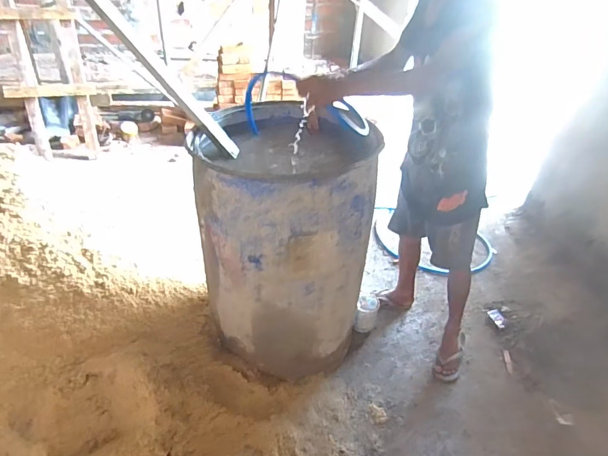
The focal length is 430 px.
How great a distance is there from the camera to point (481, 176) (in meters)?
1.39

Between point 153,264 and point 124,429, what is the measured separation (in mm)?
643

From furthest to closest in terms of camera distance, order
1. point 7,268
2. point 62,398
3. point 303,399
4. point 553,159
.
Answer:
point 553,159, point 303,399, point 7,268, point 62,398

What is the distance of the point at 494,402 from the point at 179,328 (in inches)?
48.06

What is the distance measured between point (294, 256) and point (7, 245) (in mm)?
959

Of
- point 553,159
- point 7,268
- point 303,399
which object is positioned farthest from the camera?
point 553,159

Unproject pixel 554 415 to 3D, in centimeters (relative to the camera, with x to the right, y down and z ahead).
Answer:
(93.6, 70.0, 159.5)

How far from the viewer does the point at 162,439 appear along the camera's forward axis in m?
1.18

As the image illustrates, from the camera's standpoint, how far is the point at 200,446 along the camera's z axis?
1.29m

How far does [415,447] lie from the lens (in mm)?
1483

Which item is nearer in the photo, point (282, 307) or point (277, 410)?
point (282, 307)

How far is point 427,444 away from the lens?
1492 mm

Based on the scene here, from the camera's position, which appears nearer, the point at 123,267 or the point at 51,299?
the point at 51,299

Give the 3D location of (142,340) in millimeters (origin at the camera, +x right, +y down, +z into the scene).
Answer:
(-555, 386, 1468)

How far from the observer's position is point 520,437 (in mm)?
1519

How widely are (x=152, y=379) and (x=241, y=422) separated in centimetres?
35.4

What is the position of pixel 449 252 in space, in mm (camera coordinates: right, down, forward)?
(532, 91, 1560)

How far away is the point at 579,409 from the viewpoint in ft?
5.24

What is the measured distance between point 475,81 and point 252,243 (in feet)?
2.56

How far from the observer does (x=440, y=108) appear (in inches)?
52.24

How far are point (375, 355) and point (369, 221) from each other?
67.1 cm

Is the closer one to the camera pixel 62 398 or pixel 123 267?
pixel 62 398

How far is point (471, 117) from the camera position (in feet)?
4.21
